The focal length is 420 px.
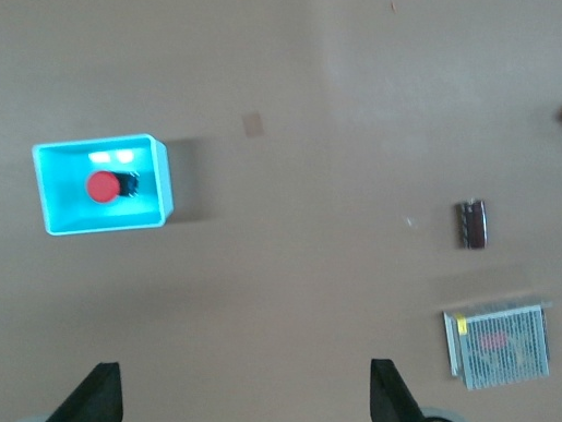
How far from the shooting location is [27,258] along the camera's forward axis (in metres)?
0.582

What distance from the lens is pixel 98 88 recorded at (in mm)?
550

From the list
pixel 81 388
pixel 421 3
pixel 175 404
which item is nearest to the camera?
pixel 81 388

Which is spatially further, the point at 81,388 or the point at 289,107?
the point at 289,107

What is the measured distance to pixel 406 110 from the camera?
0.552 meters

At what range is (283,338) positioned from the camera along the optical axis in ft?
1.953

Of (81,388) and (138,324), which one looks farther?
(138,324)

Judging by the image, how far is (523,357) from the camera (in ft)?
1.846

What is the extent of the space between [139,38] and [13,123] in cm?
20.5

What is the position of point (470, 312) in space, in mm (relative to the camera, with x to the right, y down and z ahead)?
(255, 137, 570)

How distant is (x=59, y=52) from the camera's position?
54.4 cm

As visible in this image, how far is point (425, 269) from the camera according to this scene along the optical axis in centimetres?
58.1

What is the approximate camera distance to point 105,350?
23.58 inches

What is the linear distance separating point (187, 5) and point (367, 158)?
0.304 m

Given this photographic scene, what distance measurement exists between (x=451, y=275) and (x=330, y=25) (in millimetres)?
370

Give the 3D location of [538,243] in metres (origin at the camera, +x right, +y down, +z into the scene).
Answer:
(0.350, 0.044, 0.575)

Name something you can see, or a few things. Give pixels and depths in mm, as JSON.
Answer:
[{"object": "button", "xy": [103, 185], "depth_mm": 485}, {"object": "box", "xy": [108, 226], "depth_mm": 514}]

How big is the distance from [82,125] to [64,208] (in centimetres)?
11.3
